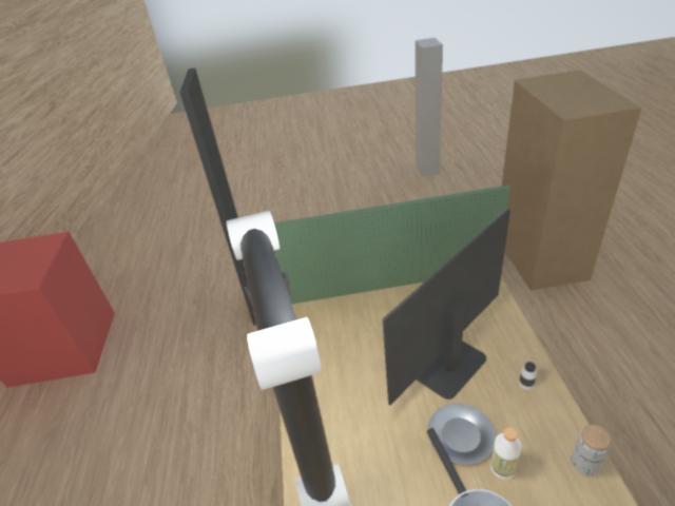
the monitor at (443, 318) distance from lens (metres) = 1.4
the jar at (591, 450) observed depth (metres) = 1.2
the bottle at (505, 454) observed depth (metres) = 1.2
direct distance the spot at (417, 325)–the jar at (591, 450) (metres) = 0.5
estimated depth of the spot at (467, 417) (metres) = 1.4
